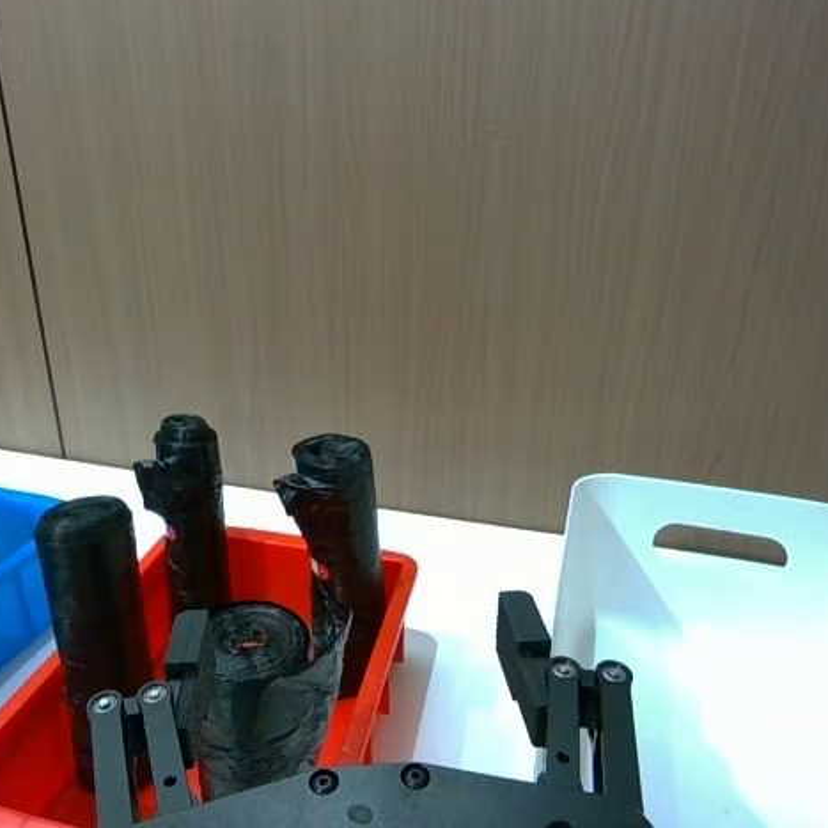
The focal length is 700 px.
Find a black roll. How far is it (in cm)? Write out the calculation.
Position in the image: (84, 539)
Edge pixels: (58, 648), (145, 633)
Size in the image = sqrt((145 - 58)^2 + (648 - 633)^2) = 88 px
Real size: about 4.1 cm
Distance = focal length * real size / size in the image = 700 * 4.1 / 88 = 32.6 cm
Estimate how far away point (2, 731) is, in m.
0.33
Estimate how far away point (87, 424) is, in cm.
73.5
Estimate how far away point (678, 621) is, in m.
0.48
